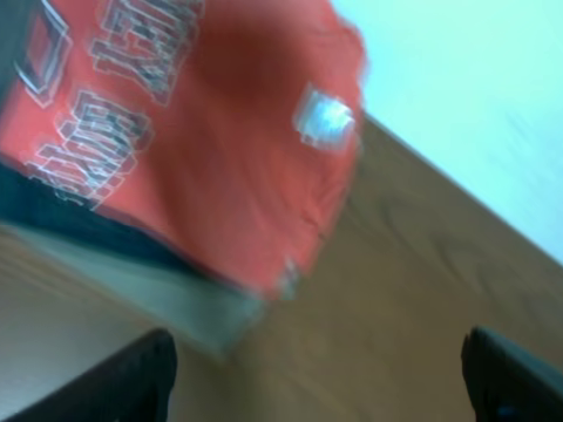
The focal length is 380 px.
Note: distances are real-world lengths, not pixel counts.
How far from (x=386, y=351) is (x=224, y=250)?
0.903ft

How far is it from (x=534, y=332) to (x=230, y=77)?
24.88 inches

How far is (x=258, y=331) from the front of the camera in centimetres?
41.0

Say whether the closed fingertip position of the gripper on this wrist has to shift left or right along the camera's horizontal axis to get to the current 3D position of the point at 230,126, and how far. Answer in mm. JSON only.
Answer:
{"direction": "left", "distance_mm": 45}

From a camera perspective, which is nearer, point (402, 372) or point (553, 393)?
point (553, 393)

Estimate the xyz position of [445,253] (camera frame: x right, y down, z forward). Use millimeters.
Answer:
(239, 63, 534)

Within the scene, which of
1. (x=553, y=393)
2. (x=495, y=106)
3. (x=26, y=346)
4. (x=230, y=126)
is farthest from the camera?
(x=495, y=106)

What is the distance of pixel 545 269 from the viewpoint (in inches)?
24.66

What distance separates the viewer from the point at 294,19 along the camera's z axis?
27.9 cm

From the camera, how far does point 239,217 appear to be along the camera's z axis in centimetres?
30.4

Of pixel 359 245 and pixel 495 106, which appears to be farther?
pixel 359 245

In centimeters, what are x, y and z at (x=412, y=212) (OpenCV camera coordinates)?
(18.4, 0.3, 52.0)

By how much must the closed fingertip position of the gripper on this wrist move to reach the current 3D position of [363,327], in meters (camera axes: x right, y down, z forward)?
(0.092, 0.110, 0.366)

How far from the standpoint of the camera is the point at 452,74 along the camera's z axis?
390 mm

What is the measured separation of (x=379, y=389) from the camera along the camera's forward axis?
459 millimetres

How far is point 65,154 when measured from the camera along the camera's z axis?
27.0 centimetres

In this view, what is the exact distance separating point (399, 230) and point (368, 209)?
5.6 cm

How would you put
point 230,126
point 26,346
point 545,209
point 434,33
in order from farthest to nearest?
point 545,209
point 434,33
point 26,346
point 230,126

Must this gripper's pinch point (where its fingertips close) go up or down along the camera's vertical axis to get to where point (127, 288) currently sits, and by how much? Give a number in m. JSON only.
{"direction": "down", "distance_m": 0.038}

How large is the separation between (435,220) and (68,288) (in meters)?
0.452

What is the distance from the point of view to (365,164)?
0.498 metres

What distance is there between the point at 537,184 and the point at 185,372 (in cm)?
48.8

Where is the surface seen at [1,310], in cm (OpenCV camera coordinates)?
(-22.4, 8.0, 32.9)

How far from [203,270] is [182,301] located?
0.062 m

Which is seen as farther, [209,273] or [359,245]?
[359,245]

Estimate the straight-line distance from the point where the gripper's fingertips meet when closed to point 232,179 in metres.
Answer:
0.211

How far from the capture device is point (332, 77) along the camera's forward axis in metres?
0.297
